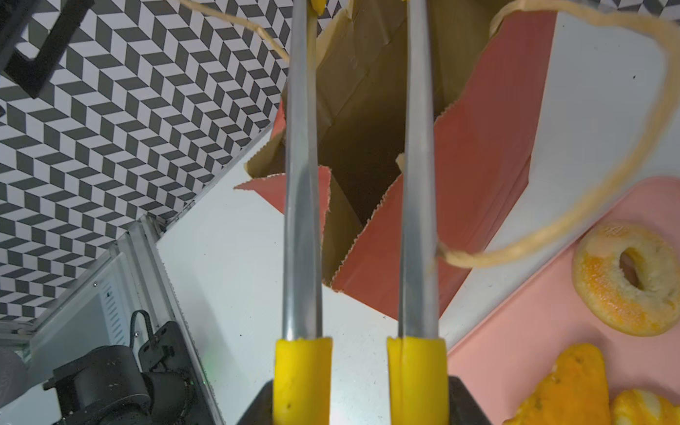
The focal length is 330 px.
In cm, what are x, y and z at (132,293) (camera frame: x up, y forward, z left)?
(-12.2, 52.7, 33.5)

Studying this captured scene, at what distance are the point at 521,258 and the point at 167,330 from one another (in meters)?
0.47

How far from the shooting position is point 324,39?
0.21 meters

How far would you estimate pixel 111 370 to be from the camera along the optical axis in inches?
13.26

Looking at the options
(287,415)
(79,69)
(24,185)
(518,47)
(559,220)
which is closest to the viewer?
(287,415)

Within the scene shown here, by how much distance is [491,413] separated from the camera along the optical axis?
1.070 ft

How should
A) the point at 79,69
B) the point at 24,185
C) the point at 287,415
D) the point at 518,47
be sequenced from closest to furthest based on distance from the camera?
the point at 287,415 < the point at 518,47 < the point at 79,69 < the point at 24,185

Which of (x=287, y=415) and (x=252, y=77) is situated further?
(x=252, y=77)

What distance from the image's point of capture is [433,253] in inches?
3.15

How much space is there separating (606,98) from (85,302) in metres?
0.82

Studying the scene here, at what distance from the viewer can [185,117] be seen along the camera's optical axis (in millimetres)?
514

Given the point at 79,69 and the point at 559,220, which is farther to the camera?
the point at 79,69

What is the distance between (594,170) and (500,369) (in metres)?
0.23

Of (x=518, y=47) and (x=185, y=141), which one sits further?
(x=185, y=141)

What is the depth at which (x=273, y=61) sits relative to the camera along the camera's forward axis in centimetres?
54.9

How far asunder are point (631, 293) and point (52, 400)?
1.763ft

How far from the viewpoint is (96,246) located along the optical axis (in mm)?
562

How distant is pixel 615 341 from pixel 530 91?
247 millimetres

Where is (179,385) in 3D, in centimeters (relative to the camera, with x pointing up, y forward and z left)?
(-20.3, 41.4, 20.2)

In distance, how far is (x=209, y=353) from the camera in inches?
17.56

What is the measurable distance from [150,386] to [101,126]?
32.8cm

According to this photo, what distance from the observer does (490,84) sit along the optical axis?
168 millimetres

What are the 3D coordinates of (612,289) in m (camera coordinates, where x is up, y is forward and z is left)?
(-0.066, 0.307, -0.249)
